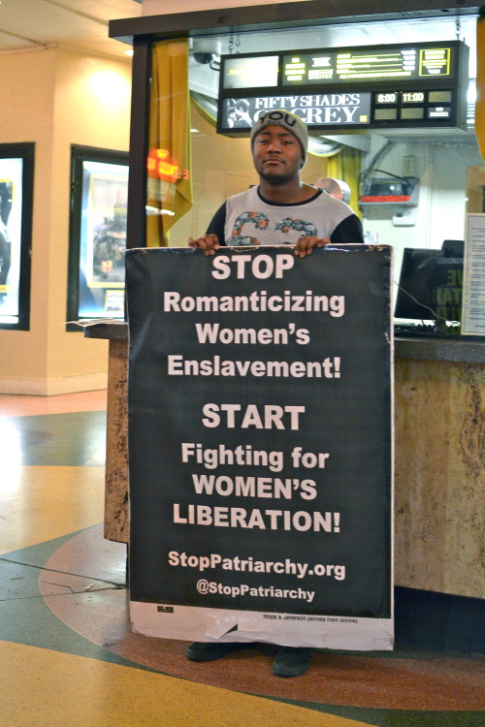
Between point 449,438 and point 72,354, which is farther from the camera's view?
point 72,354

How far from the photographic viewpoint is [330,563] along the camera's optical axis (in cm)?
270

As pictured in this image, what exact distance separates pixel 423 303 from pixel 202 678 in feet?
5.79

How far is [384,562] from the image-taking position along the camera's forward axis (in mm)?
2672

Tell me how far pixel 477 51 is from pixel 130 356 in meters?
1.90

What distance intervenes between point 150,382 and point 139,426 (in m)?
0.15

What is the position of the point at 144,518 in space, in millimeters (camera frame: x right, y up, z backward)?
(-316, -496, -2875)

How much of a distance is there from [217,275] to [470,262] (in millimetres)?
1004

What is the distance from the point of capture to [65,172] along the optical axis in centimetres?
980

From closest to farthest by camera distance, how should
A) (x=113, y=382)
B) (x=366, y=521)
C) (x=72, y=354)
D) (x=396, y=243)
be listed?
(x=366, y=521) → (x=113, y=382) → (x=396, y=243) → (x=72, y=354)

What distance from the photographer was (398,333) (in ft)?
11.7

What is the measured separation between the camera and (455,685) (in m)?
2.71

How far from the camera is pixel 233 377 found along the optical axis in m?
2.77

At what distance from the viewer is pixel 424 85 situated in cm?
396

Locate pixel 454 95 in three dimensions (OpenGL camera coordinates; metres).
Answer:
(0.93, 1.17, -3.93)

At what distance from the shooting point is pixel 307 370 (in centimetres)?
271

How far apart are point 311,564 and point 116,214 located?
829cm

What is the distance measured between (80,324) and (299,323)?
1.12 meters

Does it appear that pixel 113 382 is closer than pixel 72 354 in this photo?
Yes

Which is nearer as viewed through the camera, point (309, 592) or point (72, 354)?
point (309, 592)

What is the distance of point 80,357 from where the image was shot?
10.1 meters

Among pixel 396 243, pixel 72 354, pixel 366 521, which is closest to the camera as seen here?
pixel 366 521

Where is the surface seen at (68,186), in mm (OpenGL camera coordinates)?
(-1914, 1945, -9852)
